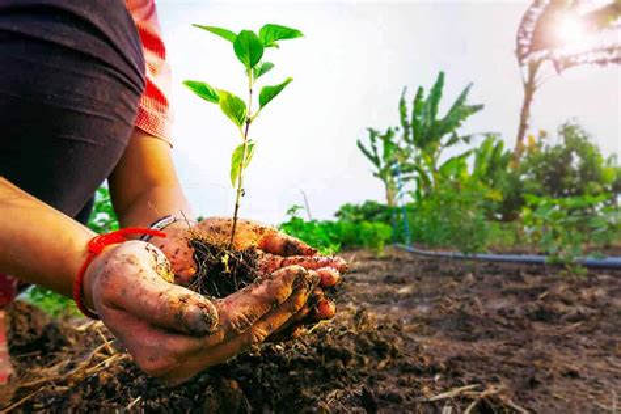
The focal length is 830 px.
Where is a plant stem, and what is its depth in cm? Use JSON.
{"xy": [243, 157], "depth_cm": 62.3}
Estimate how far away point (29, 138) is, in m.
0.639
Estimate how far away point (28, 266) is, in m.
0.553
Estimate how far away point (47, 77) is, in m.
0.628
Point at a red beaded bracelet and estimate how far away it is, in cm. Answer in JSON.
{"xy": [96, 250], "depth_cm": 55.4}
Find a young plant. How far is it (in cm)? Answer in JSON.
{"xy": [236, 105], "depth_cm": 60.6}
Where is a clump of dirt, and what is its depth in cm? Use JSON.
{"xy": [222, 267], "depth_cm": 63.2}
